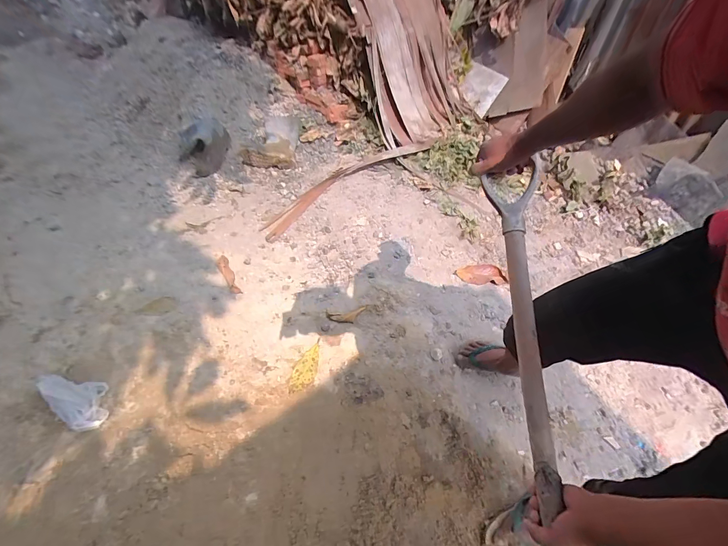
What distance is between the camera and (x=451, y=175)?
1.747 m

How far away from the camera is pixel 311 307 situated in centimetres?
129.4

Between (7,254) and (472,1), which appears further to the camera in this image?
(472,1)

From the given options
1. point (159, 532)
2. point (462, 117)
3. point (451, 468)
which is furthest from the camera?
point (462, 117)

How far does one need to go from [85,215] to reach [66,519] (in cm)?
128.0

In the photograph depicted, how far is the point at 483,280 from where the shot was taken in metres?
1.407

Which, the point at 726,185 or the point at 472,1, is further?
the point at 472,1

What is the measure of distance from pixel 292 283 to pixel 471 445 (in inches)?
33.12

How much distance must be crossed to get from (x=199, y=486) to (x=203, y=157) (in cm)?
142.9

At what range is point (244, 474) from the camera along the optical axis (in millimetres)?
913

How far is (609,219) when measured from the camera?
63.31 inches

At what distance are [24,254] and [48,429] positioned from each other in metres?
0.877

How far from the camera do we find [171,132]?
181.1cm

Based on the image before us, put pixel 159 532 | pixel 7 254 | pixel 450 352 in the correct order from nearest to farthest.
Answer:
pixel 159 532 → pixel 450 352 → pixel 7 254

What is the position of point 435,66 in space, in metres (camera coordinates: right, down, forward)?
(0.439, -1.265, 2.085)

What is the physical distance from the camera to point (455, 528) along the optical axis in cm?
91.3

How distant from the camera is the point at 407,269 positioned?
140.7 cm

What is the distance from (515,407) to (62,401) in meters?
1.336

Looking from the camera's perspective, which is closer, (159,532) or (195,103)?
(159,532)

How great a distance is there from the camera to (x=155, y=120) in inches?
74.65

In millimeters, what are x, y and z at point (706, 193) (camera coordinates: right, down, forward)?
(1511, -352, 1516)

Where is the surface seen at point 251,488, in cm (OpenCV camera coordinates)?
(-29.5, 56.5, 89.4)

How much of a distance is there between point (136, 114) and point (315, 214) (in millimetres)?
1326
